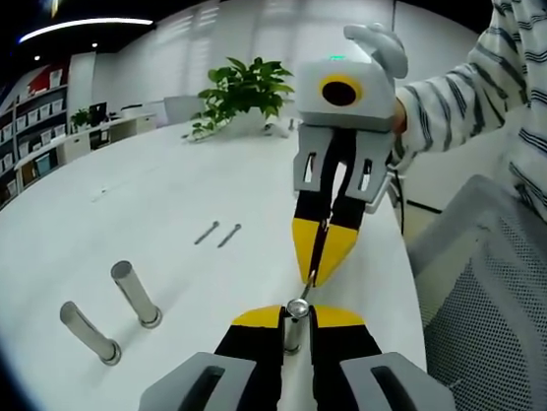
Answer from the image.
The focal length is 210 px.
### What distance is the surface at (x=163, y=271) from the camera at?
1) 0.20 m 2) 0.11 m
1

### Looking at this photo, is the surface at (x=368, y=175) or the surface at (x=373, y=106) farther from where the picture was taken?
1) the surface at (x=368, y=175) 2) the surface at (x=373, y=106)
1

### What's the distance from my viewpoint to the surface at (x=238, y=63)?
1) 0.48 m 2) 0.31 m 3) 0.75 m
3

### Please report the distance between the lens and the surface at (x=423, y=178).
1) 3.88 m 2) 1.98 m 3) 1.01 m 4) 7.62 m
2

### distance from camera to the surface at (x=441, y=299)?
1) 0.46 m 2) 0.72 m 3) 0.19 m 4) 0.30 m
3

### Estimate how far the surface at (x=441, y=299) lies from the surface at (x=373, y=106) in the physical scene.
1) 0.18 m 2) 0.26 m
2

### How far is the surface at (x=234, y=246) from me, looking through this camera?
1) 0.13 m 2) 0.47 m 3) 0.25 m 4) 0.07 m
3

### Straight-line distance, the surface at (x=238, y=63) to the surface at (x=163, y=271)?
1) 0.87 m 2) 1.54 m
1

